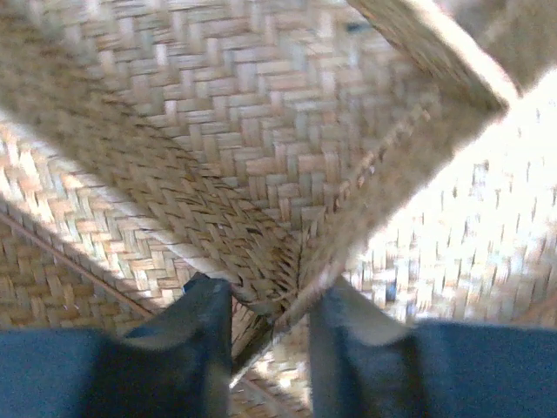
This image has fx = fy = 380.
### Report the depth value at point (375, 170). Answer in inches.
5.7 in from the camera.

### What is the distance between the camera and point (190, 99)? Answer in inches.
It's roughly 6.2 in from the lens.

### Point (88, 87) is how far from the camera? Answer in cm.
15.1 cm from the camera.

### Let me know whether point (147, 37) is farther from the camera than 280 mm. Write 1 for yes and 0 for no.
0

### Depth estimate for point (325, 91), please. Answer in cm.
15.1 cm.

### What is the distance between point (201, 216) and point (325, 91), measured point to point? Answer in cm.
Around 7.0 cm, point to point.

